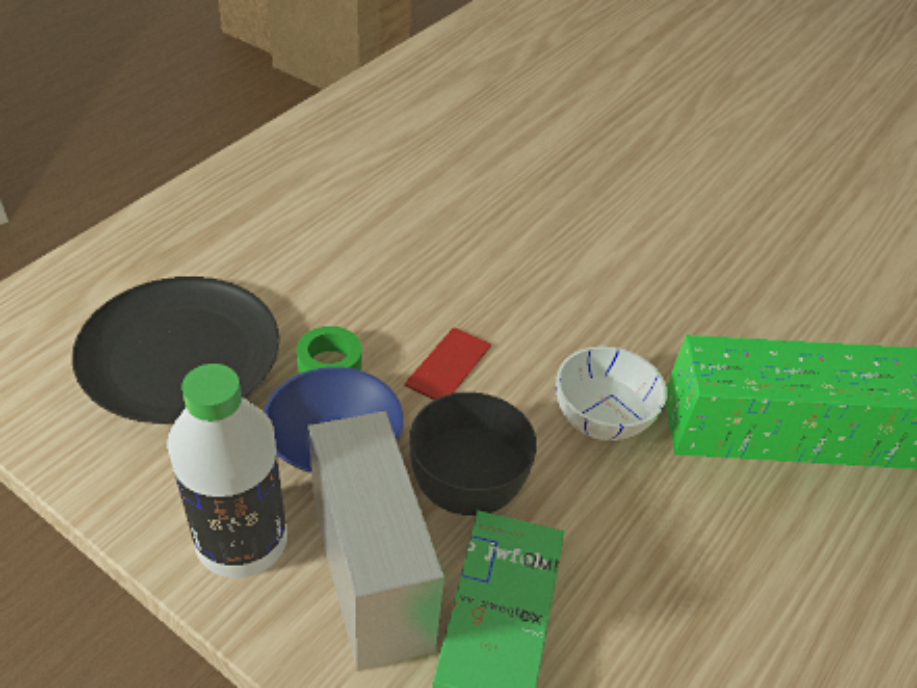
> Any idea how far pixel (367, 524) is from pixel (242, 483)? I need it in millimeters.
73 millimetres
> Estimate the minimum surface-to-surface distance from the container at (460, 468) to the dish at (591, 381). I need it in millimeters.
35 millimetres
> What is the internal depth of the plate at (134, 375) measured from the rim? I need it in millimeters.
13 millimetres
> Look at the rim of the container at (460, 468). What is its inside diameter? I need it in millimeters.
82 millimetres
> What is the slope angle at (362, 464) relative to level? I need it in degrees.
0°
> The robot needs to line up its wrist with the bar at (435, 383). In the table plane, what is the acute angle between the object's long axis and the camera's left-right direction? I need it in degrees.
60°
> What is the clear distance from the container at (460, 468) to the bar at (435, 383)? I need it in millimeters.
25 millimetres
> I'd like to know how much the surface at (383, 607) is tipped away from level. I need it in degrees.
90°
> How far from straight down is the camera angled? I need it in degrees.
45°
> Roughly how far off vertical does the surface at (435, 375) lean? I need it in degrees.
90°
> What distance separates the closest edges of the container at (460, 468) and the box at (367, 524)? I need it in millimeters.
20 millimetres
